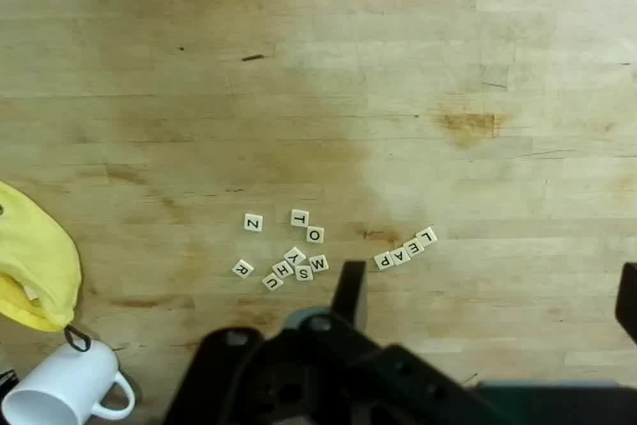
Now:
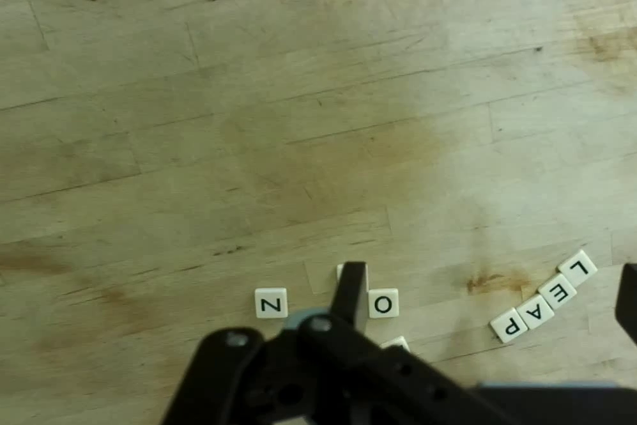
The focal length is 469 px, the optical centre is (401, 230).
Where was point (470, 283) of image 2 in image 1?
[365, 233]
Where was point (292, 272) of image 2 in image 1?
[266, 208]
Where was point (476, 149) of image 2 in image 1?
[377, 162]
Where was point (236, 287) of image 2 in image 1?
[234, 210]
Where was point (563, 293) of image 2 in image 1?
[416, 248]
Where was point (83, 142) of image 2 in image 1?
[165, 119]
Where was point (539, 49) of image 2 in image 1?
[417, 116]
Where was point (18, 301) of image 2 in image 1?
[117, 195]
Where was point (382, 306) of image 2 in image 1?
[314, 236]
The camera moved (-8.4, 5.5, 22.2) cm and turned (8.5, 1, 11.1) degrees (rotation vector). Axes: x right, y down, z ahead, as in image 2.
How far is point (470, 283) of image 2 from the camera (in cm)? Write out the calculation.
Same point in image 1: (365, 233)
Lens distortion: small
Corrected for the turn = (365, 233) rotated by (-8.5, -1, -11.1) degrees = (364, 311)
Disparity in x = 364 − 470 = -106 px
Pixels from centre = 364 − 401 = -37 px
Depth = (focal length × move right − pixels from centre × move ahead) ÷ disparity = (469 × (-8.4) − (-37) × 22.2) ÷ (-106) = (-3939.6 − (-821.4)) ÷ (-106) = -3118.2 ÷ (-106) = 29.4 cm
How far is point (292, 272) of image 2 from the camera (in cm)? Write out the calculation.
Same point in image 1: (266, 208)
Lens distortion: small
Corrected for the turn = (266, 208) rotated by (-8.5, -1, -11.1) degrees = (261, 305)
Disparity in y = 305 − 272 = 33 px
Pixels from centre = 305 − 230 = 75 px
Depth = (focal length × move down − pixels from centre × move ahead) ÷ disparity = (469 × 5.5 − 75 × 22.2) ÷ 33 = (2579.5 − 1665) ÷ 33 = 914.5 ÷ 33 = 27.7 cm
